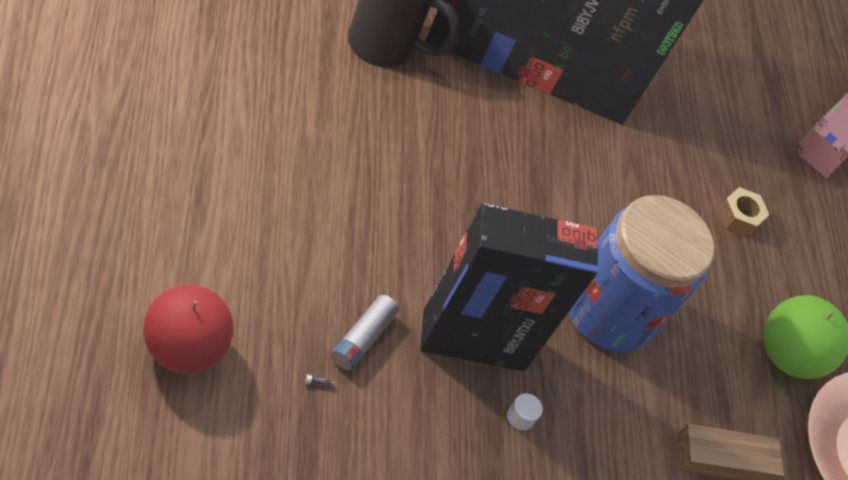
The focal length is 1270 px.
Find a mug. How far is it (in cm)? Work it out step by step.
Position in the image: (397, 30)
Edges: (348, 34), (459, 34)
Size in pixels = 459 − 348 = 111 px
Real size ≈ 10.9 cm
Depth = focal length × real size ÷ size in pixels = 1270 × 10.9 ÷ 111 = 124.7 cm
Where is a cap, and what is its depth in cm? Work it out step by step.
Position in the image: (524, 411)
Edges: (513, 426), (535, 398)
Size in pixels = √((535 − 513)² + (426 − 398)²) = 36 px
Real size ≈ 2.9 cm
Depth = focal length × real size ÷ size in pixels = 1270 × 2.9 ÷ 36 = 102.3 cm
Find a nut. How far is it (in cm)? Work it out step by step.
Position in the image: (748, 206)
Edges: (728, 197), (757, 226)
Size in pixels = √((757 − 728)² + (226 − 197)²) = 41 px
Real size ≈ 3.8 cm
Depth = focal length × real size ÷ size in pixels = 1270 × 3.8 ÷ 41 = 117.7 cm
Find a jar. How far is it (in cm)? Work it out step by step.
Position in the image: (643, 273)
Edges: (590, 340), (689, 207)
Size in pixels = √((689 − 590)² + (340 − 207)²) = 166 px
Real size ≈ 14.3 cm
Depth = focal length × real size ÷ size in pixels = 1270 × 14.3 ÷ 166 = 109.4 cm
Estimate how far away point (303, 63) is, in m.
1.186
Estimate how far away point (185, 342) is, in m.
0.938
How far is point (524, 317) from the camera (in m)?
0.996
